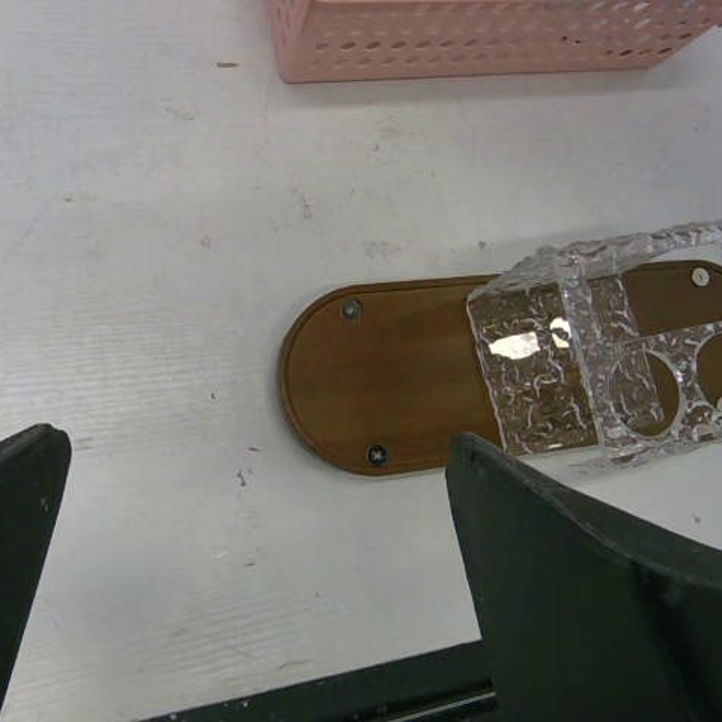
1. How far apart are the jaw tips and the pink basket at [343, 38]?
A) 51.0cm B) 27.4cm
B
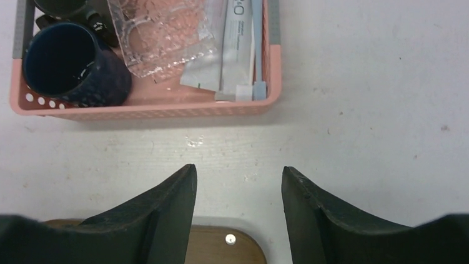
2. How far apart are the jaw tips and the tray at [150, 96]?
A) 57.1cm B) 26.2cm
B
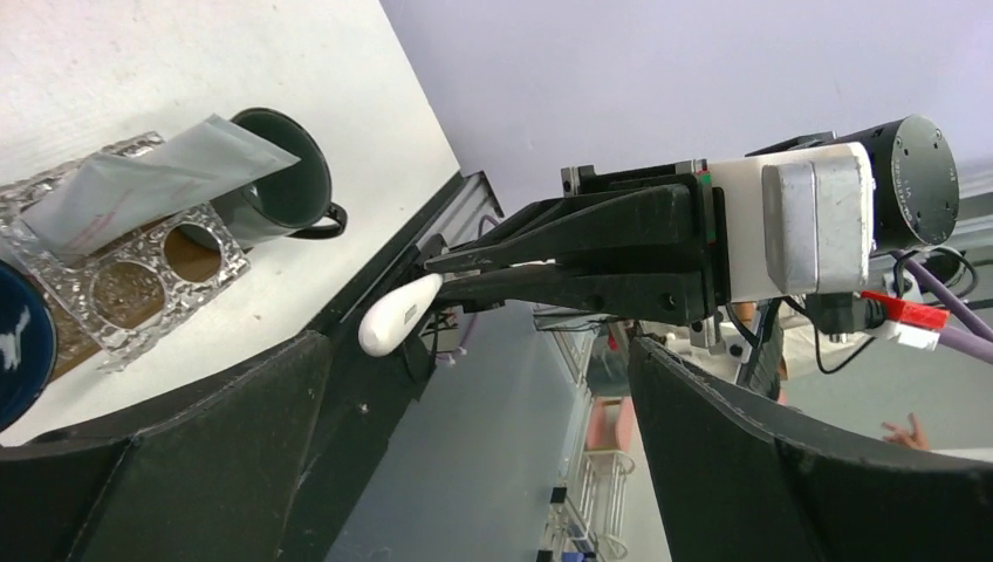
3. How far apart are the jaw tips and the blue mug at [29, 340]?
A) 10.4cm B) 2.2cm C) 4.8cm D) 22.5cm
D
